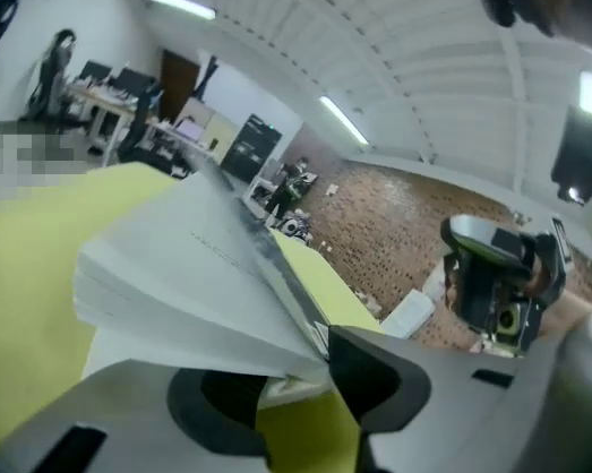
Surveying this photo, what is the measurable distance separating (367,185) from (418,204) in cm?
126.0

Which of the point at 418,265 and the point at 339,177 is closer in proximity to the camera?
the point at 418,265

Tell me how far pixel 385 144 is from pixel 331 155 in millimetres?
2025

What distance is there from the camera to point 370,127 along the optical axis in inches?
118.54

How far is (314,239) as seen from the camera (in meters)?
4.070

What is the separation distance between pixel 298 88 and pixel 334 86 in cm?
83.7

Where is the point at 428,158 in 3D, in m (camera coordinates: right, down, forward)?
(2.312, -1.385, 2.423)

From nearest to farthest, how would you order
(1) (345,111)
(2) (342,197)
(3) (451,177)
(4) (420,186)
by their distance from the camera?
1. (3) (451,177)
2. (4) (420,186)
3. (1) (345,111)
4. (2) (342,197)

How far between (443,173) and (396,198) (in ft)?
2.952

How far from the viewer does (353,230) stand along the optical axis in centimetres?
327.9

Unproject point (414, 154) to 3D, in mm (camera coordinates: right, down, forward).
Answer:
(2295, -1617, 2761)

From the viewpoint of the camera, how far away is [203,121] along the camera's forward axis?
4371 millimetres

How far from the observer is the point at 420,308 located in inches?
62.89

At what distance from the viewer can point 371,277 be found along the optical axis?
2.593 meters

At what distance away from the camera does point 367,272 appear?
8.851 ft

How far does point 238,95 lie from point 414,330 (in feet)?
30.769

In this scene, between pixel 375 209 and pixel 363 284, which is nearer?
pixel 363 284

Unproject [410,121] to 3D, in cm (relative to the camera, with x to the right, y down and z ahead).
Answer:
(169.4, -173.8, 200.9)

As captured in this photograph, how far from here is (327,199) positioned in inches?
168.21

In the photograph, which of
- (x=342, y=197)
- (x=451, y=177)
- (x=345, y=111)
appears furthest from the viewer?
(x=342, y=197)

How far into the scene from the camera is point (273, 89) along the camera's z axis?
301.3 centimetres

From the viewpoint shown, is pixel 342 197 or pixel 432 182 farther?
pixel 342 197

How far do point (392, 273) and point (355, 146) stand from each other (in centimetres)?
323.4
